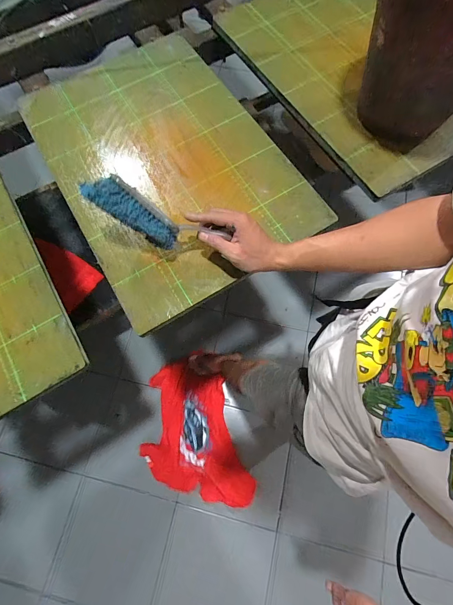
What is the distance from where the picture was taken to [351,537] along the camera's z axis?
1.15 m

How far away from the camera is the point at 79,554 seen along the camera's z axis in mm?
1197

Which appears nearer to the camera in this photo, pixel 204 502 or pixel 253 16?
pixel 253 16

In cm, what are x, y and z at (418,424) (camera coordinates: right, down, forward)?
(15.7, 10.0, 24.9)

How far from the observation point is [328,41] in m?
0.69

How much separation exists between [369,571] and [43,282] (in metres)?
1.45

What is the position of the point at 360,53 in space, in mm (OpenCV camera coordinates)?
(309, -570, 698)

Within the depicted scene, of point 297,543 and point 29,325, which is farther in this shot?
point 297,543

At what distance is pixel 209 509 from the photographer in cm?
123.1

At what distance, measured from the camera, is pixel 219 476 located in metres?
1.22

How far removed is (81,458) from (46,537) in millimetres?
303

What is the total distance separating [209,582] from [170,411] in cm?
68.5

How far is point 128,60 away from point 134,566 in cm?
168.6

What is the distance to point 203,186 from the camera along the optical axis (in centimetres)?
56.9

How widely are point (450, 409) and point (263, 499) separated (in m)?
1.22

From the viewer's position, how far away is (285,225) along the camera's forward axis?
53.8 centimetres

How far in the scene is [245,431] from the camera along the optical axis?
129.5 centimetres

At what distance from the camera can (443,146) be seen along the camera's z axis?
590 millimetres

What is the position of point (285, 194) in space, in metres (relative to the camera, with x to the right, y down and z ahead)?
(0.107, -0.196, 0.555)

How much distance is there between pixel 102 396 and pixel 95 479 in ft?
1.09

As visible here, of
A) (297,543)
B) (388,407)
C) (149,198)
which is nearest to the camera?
(388,407)

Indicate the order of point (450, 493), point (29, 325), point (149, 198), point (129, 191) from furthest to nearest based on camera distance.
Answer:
point (149, 198) → point (29, 325) → point (129, 191) → point (450, 493)
